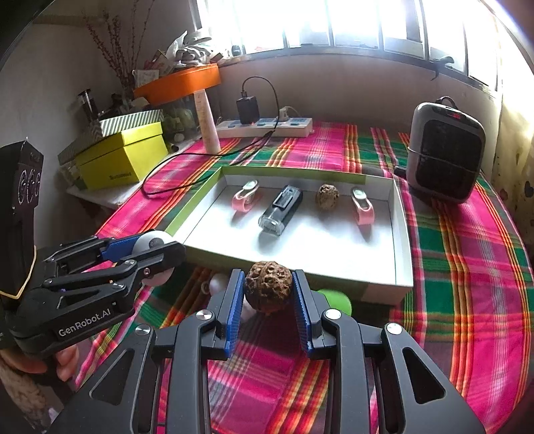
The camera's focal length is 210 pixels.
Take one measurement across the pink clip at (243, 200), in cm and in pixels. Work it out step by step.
Actual size: about 4.7 cm
Edges: (236, 210), (258, 182)
Size in the image = sqrt((258 - 236)^2 + (210 - 182)^2) = 36 px
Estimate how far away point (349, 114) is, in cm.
48.7
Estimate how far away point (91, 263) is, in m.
0.122
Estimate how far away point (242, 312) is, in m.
0.149
